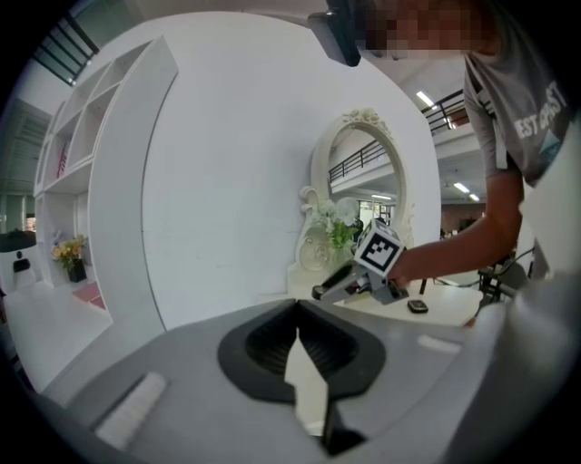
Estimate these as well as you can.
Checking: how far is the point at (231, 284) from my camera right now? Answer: 0.519 m
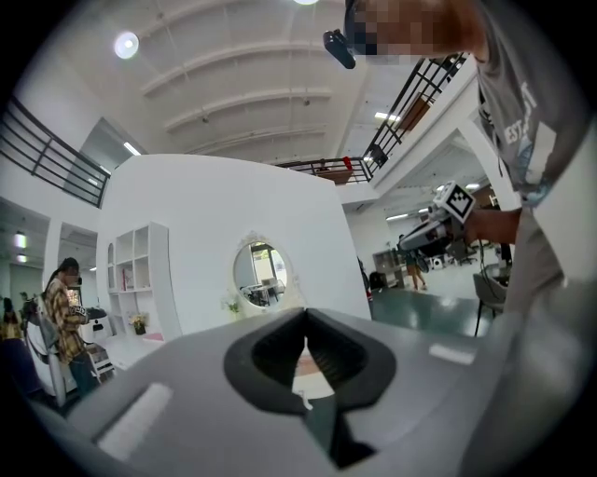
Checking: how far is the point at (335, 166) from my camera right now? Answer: 3.251 m
